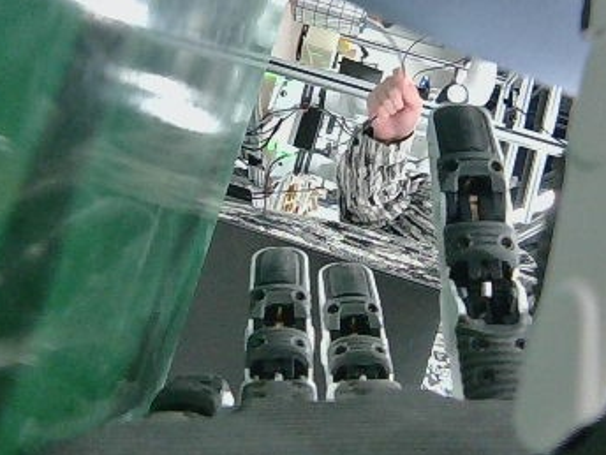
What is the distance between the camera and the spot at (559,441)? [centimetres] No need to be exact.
Approximately 7 centimetres.

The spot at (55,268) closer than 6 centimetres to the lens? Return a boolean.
False

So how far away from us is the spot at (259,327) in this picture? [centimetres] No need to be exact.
Approximately 23 centimetres.

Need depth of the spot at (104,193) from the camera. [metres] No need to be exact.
Approximately 0.11 metres.

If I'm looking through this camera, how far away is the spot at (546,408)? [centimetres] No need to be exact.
Approximately 7 centimetres.

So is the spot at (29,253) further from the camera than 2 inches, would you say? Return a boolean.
True

